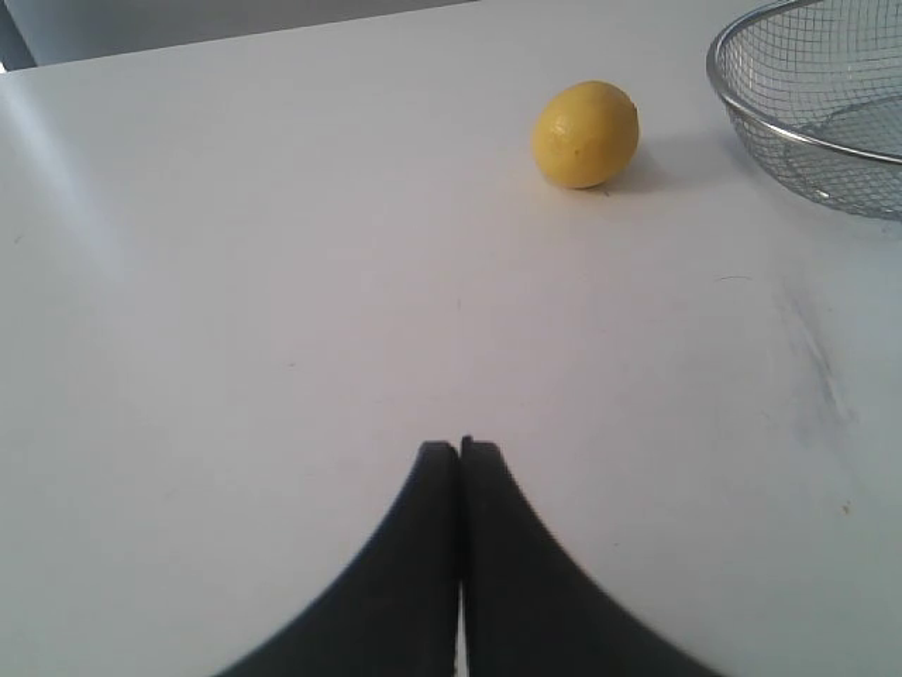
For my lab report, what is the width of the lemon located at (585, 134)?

0.059 meters

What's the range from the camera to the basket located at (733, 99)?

0.364 meters

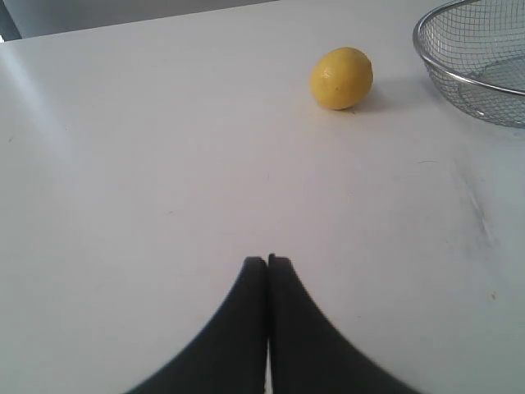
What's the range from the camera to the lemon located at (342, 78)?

0.373 meters

